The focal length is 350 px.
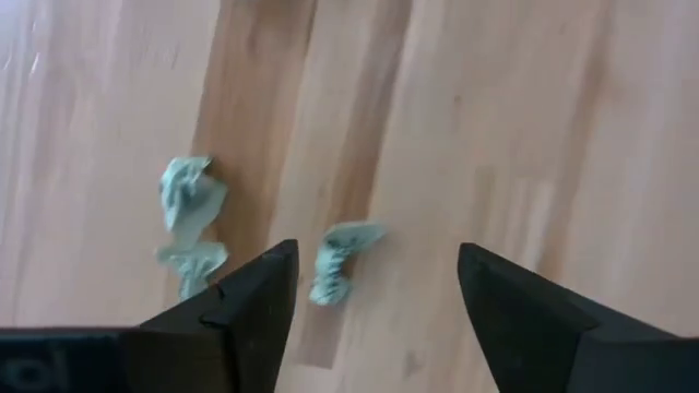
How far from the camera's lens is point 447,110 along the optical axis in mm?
198

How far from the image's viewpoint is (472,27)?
198 mm

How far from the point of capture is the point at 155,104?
190mm

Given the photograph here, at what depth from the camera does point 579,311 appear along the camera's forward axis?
0.064 metres

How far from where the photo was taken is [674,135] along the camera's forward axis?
204 mm

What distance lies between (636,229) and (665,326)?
60mm

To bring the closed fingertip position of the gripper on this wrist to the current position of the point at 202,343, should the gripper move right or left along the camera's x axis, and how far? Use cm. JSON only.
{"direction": "left", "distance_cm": 3.3}

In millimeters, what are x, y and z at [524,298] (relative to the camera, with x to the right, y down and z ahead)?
(36, 21, 73)

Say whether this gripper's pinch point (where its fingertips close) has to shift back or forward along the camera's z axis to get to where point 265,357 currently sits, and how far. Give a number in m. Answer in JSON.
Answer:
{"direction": "back", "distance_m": 0.028}

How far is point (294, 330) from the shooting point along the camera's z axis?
0.196 meters

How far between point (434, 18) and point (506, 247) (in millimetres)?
136

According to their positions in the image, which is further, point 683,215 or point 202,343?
point 683,215

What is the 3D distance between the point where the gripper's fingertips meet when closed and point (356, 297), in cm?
9.5

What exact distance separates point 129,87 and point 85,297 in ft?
0.383

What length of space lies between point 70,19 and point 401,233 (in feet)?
0.699

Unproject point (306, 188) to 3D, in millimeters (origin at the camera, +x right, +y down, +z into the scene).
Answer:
(-25, -6, 195)

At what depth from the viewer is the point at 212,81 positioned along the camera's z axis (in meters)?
0.191

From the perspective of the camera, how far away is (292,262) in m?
0.101

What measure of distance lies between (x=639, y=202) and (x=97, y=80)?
0.312 meters

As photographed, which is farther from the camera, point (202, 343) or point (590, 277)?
point (590, 277)

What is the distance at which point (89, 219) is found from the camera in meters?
0.190

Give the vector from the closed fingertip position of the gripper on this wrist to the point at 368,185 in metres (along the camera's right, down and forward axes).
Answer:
(-0.001, -0.027, 0.087)

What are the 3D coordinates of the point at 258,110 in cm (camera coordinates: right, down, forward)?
(-5.1, -4.8, 19.2)

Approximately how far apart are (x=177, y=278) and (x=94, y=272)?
4.5 centimetres

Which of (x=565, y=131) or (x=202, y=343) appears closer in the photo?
(x=202, y=343)
